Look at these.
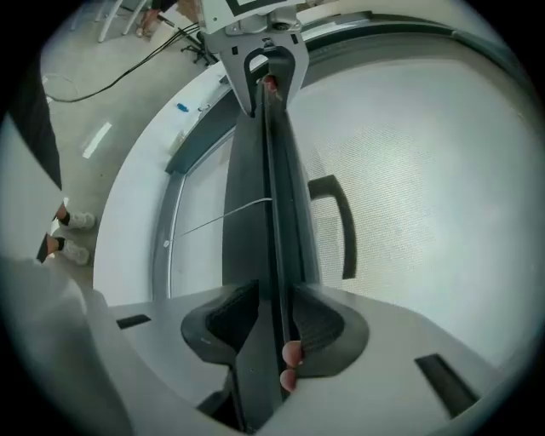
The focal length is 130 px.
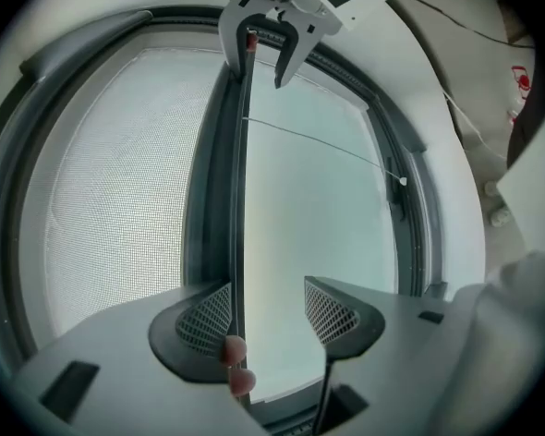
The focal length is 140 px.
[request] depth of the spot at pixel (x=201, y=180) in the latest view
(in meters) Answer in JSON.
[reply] {"result_m": 0.114}
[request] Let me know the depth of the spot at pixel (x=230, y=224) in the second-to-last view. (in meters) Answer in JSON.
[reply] {"result_m": 0.159}
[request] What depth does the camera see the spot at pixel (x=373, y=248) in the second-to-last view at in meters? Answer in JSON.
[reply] {"result_m": 0.138}
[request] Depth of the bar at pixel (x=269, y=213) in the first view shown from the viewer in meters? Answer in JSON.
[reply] {"result_m": 0.131}
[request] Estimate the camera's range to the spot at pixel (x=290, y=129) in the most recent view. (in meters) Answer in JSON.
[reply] {"result_m": 0.241}
